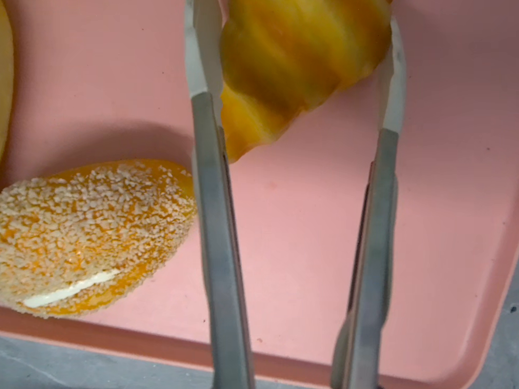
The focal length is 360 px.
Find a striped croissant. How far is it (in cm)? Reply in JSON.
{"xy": [307, 17], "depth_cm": 14.6}
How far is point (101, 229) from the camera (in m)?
0.149
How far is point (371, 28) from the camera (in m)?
0.158
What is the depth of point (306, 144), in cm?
20.2
